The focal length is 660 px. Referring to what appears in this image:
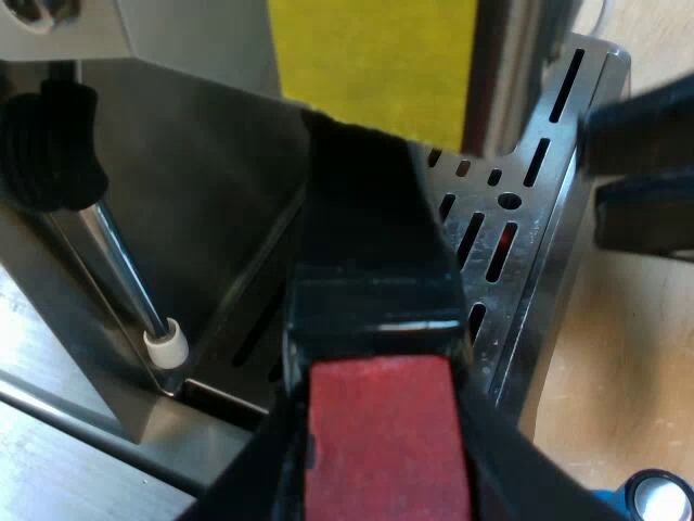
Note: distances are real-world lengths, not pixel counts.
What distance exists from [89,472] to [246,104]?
145 millimetres

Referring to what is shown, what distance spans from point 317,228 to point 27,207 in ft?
0.253

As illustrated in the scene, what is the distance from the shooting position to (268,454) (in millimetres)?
78

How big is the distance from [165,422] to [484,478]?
191 millimetres

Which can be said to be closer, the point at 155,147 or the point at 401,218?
the point at 401,218

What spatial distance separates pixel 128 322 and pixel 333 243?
0.131 metres

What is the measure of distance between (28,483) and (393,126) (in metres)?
0.213

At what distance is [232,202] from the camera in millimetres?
255

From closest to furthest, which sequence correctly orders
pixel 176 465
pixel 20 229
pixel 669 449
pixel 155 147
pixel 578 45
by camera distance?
pixel 20 229 → pixel 155 147 → pixel 176 465 → pixel 669 449 → pixel 578 45

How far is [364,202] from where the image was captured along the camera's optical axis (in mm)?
117

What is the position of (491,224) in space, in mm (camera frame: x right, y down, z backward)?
(62, -24, -300)

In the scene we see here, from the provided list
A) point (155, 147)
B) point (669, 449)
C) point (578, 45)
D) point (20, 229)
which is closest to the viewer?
point (20, 229)

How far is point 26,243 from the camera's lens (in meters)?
0.173

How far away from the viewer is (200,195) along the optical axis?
231mm

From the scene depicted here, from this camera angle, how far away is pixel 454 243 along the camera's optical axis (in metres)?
0.294

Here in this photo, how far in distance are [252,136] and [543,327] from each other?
140 mm

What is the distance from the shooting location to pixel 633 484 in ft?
0.709

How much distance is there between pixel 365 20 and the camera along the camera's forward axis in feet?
0.243

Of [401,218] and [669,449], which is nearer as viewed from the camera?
[401,218]

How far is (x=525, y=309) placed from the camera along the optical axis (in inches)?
10.74

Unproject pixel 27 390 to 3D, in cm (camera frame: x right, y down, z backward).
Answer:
(-12.6, 4.3, -25.4)

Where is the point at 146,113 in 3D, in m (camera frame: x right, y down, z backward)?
(-0.060, -0.048, -0.192)

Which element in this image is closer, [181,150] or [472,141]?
[472,141]
